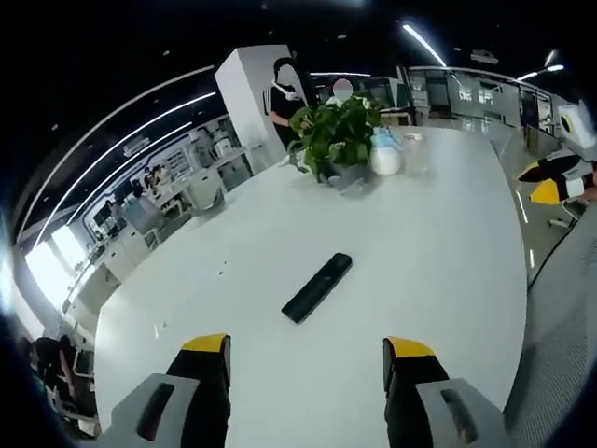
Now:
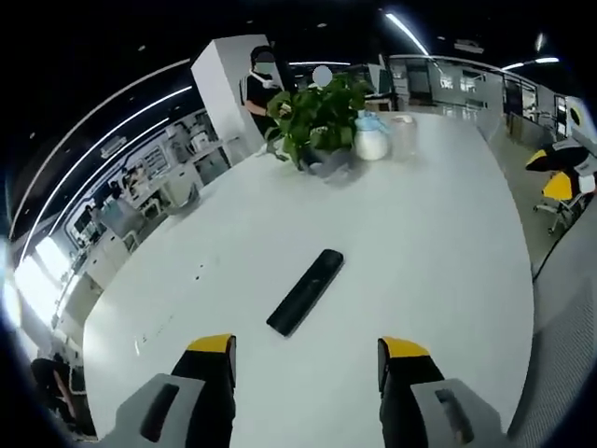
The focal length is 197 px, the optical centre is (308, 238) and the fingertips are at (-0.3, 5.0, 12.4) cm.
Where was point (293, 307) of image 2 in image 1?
[306, 299]
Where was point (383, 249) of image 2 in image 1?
[388, 255]
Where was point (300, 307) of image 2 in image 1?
[312, 299]
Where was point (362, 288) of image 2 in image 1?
[367, 288]
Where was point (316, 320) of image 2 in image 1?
[325, 312]
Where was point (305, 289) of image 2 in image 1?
[317, 285]
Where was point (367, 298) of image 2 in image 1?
[371, 296]
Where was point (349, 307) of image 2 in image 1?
[354, 303]
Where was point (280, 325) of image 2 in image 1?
[293, 313]
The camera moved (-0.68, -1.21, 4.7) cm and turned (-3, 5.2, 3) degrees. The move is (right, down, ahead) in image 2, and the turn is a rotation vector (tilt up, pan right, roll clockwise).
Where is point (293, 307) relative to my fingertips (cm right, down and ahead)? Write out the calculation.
Same point in image 1: (306, 299)
Lens distortion: too large to triangulate
Depth by eye ≈ 26.0 cm
Right of the camera ≈ -2.0 cm
Down from the camera ≈ 9.5 cm
From the fingertips = (right, down, depth) - fingertips = (-2.0, 9.5, 26.0) - (-0.3, 5.0, 12.4) = (-1.7, 4.5, 13.6) cm
Between the fingers? no
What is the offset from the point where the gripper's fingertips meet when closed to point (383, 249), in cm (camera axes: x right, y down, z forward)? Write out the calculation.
Same point in image 1: (388, 255)
Lens distortion: too large to triangulate
Depth by eye ≈ 30.3 cm
Right of the camera ≈ 12.2 cm
Down from the camera ≈ 1.7 cm
From the fingertips = (right, down, depth) - fingertips = (12.2, 1.7, 30.3) - (-0.3, 5.0, 12.4) = (12.5, -3.3, 17.9) cm
Between the fingers? no
